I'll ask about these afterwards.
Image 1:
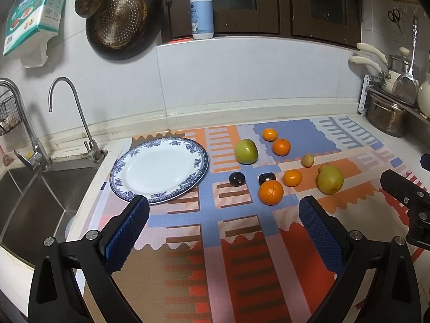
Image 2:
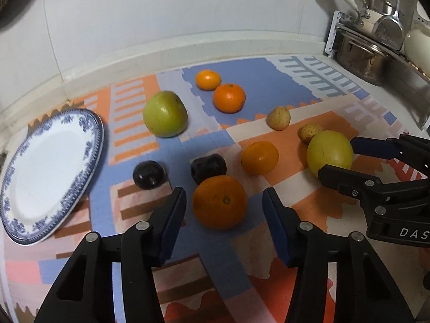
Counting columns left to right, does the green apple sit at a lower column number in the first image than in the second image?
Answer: no
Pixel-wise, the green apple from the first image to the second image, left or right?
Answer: left
